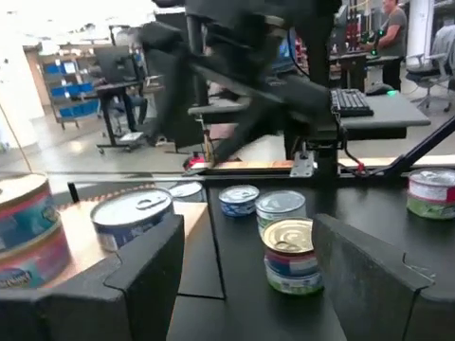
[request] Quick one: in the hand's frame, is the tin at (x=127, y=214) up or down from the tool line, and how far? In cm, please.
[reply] 8.6 cm down
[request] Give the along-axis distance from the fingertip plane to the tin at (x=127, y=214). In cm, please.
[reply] Around 17.3 cm
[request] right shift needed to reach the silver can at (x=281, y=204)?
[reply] Yes
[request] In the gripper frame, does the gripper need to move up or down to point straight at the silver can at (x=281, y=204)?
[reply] Down
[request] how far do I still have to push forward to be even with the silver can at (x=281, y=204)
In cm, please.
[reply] Around 38.1 cm
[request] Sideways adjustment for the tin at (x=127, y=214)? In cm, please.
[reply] 10.3 cm left
